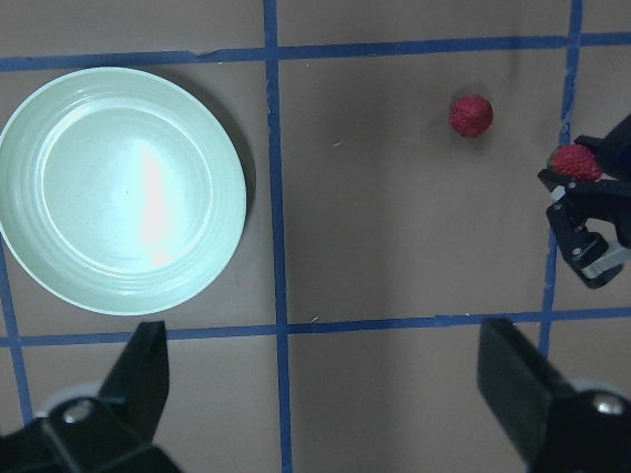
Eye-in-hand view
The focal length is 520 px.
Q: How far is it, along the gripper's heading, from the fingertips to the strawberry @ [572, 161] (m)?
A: 0.170 m from the fingertips.
